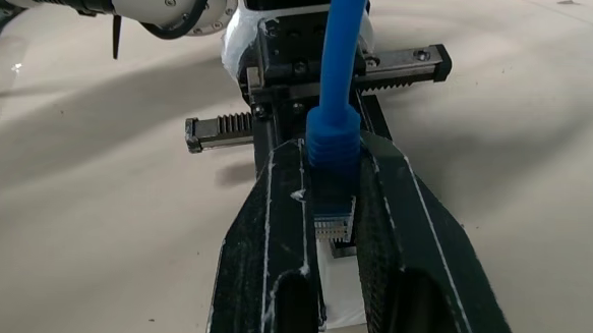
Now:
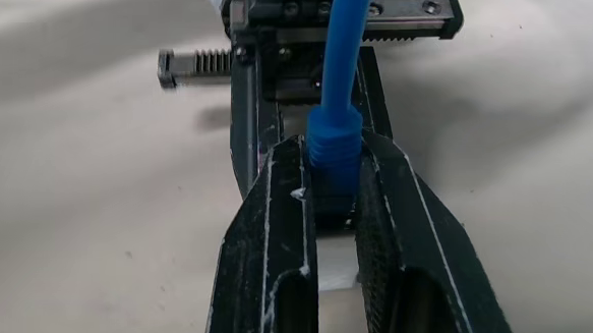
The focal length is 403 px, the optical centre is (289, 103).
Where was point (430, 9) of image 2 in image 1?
[421, 57]
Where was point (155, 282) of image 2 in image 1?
[191, 332]
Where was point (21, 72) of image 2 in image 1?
[48, 150]
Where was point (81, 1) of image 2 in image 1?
[100, 82]
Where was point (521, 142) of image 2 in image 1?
[523, 169]
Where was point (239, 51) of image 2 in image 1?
[258, 109]
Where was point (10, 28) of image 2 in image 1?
[35, 111]
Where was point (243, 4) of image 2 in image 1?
[258, 69]
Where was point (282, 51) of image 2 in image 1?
[295, 105]
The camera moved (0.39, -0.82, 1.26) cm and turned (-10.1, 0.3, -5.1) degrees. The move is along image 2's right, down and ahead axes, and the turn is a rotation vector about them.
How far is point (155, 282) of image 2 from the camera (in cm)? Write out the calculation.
Match in image 1: (191, 332)
Lens distortion: small
Without the rotation = (191, 332) rotated by (10.1, -0.3, 5.1) degrees = (181, 237)
Shift in y = 237 - 282 = -45 px
Pixels from centre = 237 - 103 = 134 px
Depth = (focal length * move down - pixels from centre * move ahead) / shift = (403 * (-0.82) - 134 * 1.26) / (-45) = (-330.46 - 168.84) / (-45) = -499.3 / (-45) = 11.1 cm
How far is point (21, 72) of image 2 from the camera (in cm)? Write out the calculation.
Match in image 1: (48, 150)
Lens distortion: small
Without the rotation = (48, 150) rotated by (10.1, -0.3, 5.1) degrees = (45, 57)
Shift in x = 45 - 21 = 24 px
Pixels from centre = 45 - 289 = -244 px
Depth = (focal length * move right - pixels from centre * move ahead) / shift = (403 * 0.39 - (-244) * 1.26) / 24 = (157.17 - (-307.44)) / 24 = 464.61 / 24 = 19.4 cm
